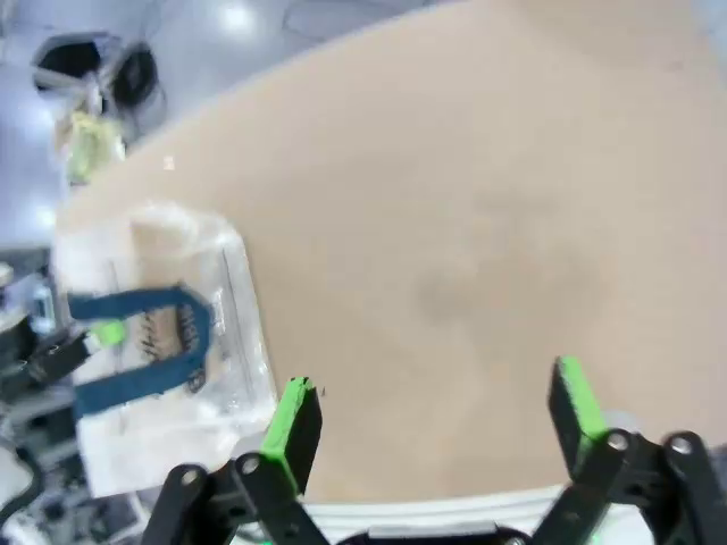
Which object lies further away from the lens, the spot at pixel (168, 73) or the spot at pixel (491, 170)? Answer: I think the spot at pixel (168, 73).
Would you say the spot at pixel (545, 202) lies more than 20 centimeters from where the camera is? True or false? Answer: True.
What's the camera's distance to the spot at pixel (376, 130)? (in cm) Answer: I'd estimate 48.0 centimeters.
Which sits in front relative to the camera, the spot at pixel (102, 139) or the spot at pixel (377, 95)? Answer: Should be the spot at pixel (377, 95).
Find the distance between the spot at pixel (280, 382) and the camera. (in cm) Answer: 52.9 centimeters.
I want to know how far the spot at pixel (280, 382) is from the spot at pixel (102, 139). (in cm) Answer: That's roughly 188.1 centimeters.
How distant is the spot at pixel (545, 202) from the spot at pixel (376, 130)? (in cm) Answer: Best guess: 21.7 centimeters.
